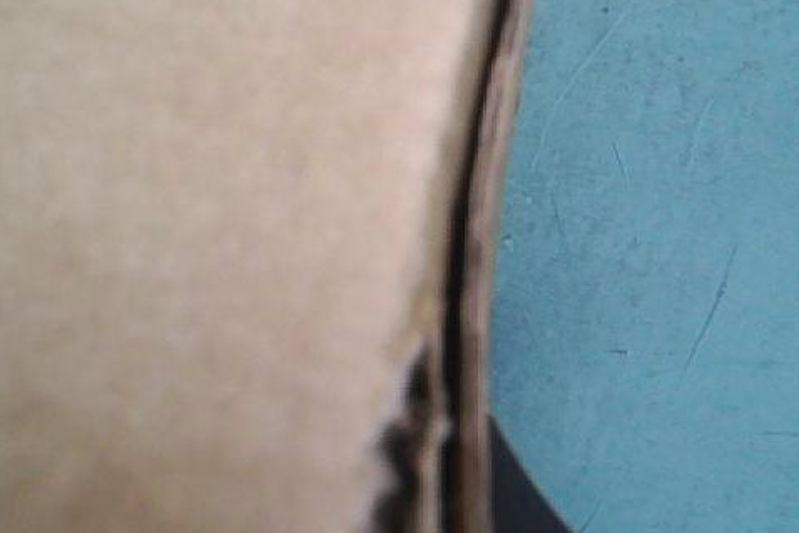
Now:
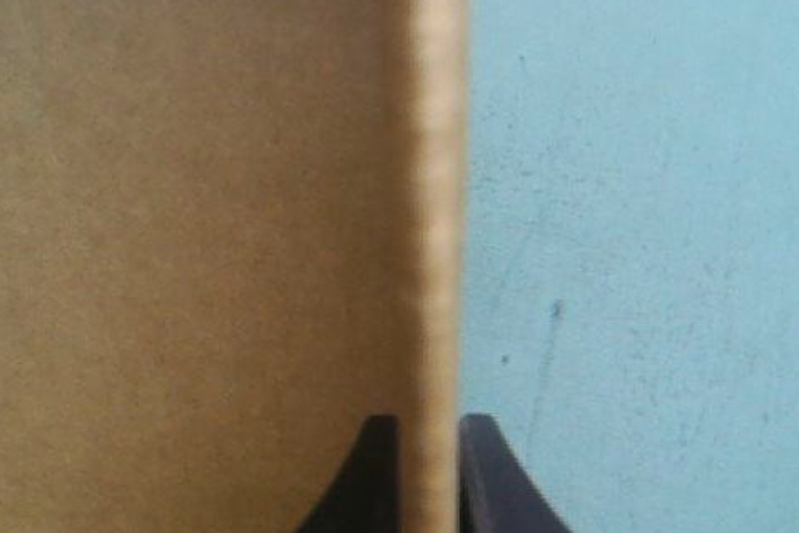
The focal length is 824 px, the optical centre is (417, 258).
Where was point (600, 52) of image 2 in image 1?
out of view
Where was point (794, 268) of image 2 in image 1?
out of view
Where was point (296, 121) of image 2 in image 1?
out of view
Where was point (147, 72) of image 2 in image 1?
out of view
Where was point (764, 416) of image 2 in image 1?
out of view
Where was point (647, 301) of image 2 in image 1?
out of view
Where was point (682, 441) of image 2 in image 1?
out of view
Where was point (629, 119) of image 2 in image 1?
out of view
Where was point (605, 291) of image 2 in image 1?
out of view
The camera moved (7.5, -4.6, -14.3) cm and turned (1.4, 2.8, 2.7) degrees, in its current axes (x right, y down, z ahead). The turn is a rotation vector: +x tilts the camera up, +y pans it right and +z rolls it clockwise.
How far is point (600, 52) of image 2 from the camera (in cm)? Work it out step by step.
In image 1: out of view, so can't triangulate
Depth ≈ 46.4 cm
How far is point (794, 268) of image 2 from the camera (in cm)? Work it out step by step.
In image 1: out of view, so can't triangulate
Depth ≈ 42.8 cm
